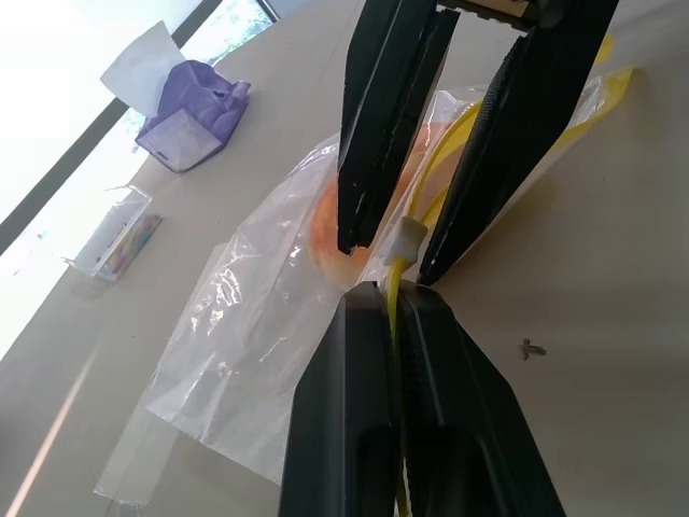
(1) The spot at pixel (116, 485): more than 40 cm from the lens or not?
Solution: no
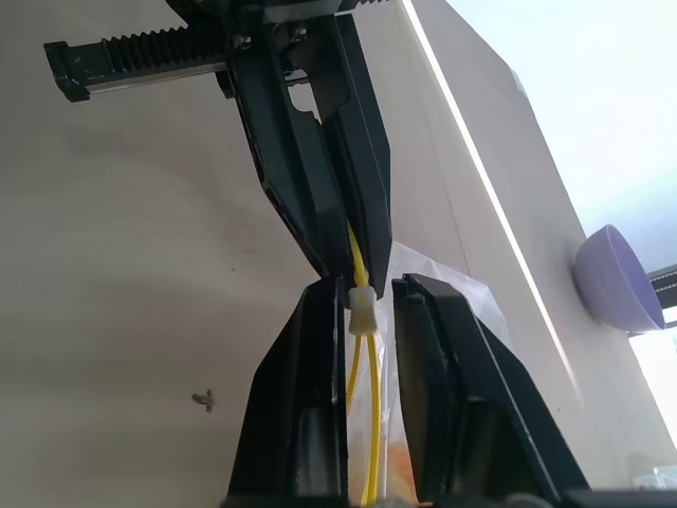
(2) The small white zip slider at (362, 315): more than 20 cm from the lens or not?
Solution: no
